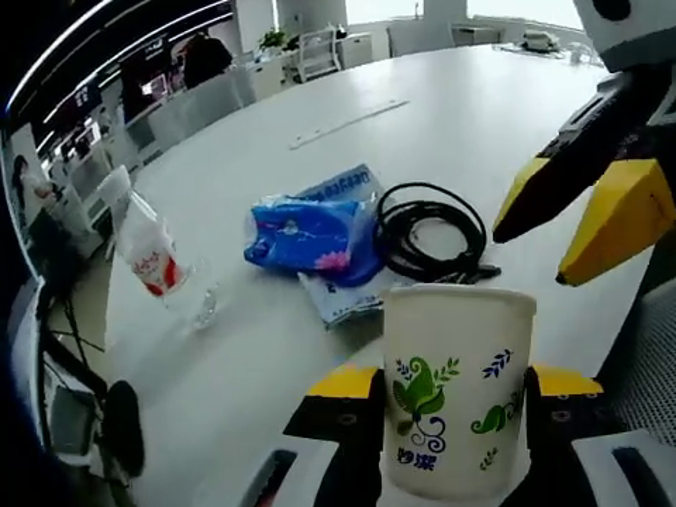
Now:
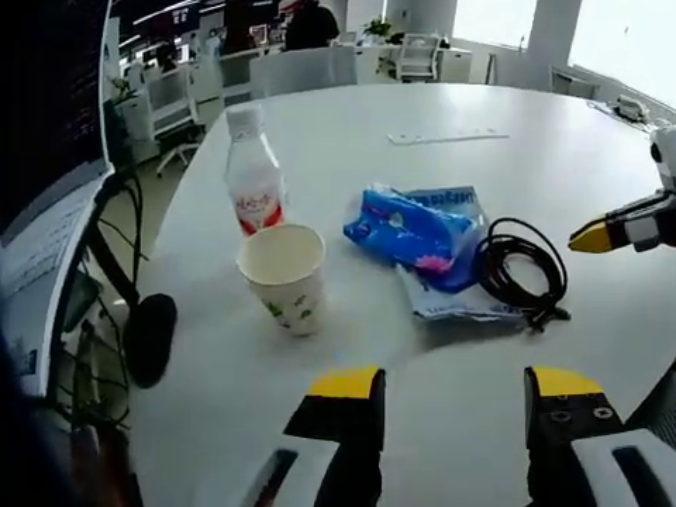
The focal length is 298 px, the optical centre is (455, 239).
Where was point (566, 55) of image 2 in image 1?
[464, 9]
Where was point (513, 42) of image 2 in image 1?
[408, 12]
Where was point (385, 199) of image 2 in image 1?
[273, 210]
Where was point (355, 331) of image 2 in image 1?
[276, 357]
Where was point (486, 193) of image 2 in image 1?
[387, 166]
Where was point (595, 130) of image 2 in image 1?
[503, 70]
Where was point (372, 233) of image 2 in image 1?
[271, 249]
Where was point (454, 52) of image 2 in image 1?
[352, 39]
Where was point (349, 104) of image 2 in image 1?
[248, 125]
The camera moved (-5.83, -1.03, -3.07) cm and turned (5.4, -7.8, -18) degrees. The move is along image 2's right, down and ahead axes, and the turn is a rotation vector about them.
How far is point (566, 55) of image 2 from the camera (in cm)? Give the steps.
Match in image 1: (464, 9)
Lens distortion: too large to triangulate
Depth by eye ≈ 247.3 cm
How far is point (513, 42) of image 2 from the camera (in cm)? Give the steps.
Match in image 1: (408, 12)
Lens distortion: too large to triangulate
Depth by eye ≈ 309.1 cm
